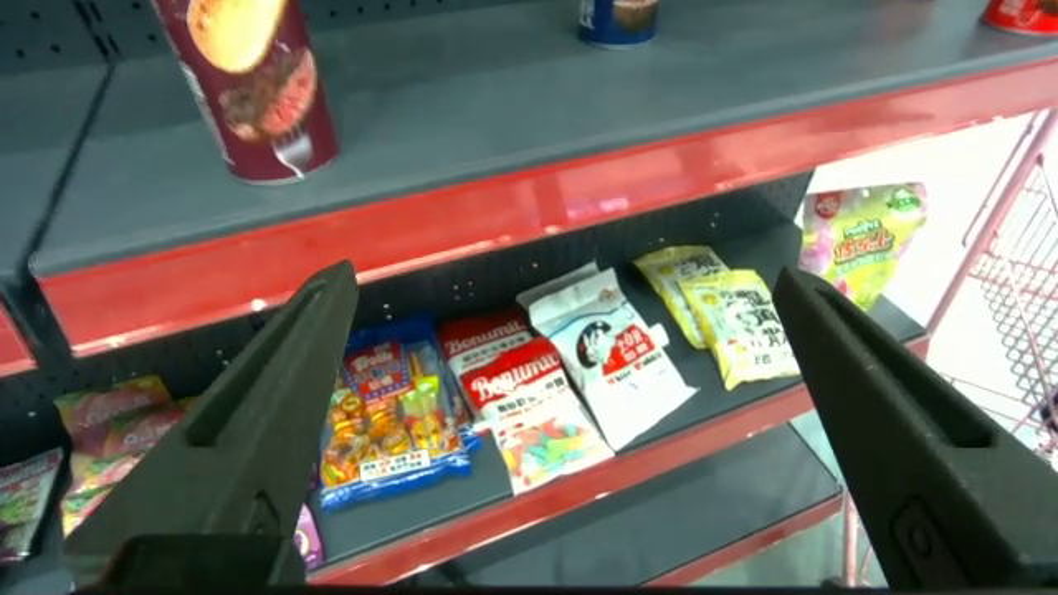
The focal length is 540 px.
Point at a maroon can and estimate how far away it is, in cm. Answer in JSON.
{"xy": [237, 38], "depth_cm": 24.8}
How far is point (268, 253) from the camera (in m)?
0.277
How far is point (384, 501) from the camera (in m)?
0.591
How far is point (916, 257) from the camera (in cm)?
84.6
